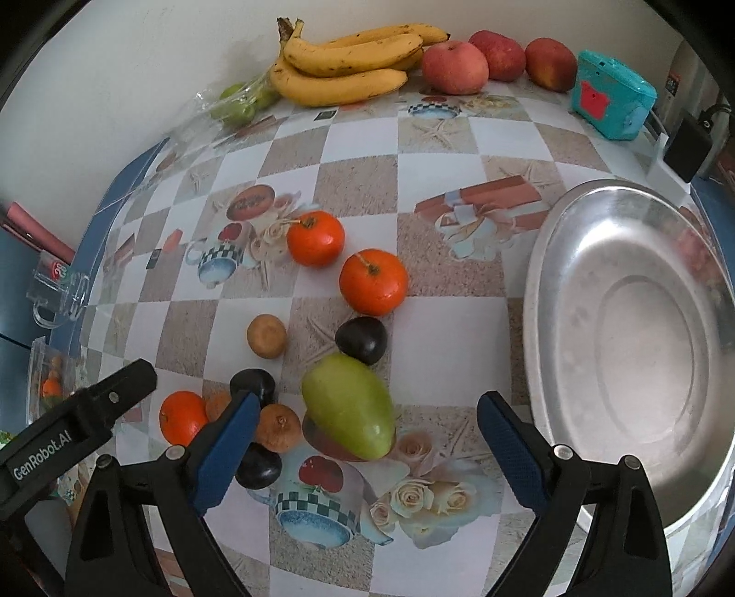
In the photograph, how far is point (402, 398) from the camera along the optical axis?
14.4 cm

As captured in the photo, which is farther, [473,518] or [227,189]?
[227,189]

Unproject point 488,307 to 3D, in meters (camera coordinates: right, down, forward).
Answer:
(0.069, -0.004, 0.149)

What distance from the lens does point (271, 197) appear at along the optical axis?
217mm

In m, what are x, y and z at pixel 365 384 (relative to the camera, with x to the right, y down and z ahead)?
(0.000, 0.030, 0.119)

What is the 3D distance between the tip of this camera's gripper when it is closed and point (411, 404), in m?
0.028

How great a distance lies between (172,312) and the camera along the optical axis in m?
0.205

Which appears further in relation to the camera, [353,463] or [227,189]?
[227,189]

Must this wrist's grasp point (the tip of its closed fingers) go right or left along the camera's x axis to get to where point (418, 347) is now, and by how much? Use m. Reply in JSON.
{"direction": "right", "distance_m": 0.027}

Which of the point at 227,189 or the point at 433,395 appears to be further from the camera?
the point at 227,189

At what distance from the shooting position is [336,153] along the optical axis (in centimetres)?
21.5

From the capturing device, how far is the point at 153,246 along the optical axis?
24.7cm

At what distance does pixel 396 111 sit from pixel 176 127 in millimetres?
313

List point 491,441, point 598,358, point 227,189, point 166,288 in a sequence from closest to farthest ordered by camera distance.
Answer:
point 491,441 < point 598,358 < point 166,288 < point 227,189

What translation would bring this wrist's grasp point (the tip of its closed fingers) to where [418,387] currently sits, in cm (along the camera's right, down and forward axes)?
(2.7, 0.2, 1.5)

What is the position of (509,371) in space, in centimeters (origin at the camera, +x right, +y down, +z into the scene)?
(7.7, 3.0, 13.5)

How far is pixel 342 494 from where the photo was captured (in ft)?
0.430

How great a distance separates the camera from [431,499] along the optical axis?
0.396 ft

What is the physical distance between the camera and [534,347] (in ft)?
0.348

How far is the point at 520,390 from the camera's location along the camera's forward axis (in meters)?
0.130

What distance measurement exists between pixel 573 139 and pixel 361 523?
13.71 inches

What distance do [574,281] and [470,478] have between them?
0.130 meters

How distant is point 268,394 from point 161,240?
0.775ft

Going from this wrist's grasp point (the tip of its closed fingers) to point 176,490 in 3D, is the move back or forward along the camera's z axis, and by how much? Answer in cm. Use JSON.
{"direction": "back", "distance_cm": 8.0}

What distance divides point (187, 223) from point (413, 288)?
241 mm

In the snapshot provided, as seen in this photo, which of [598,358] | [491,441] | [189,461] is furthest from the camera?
[598,358]
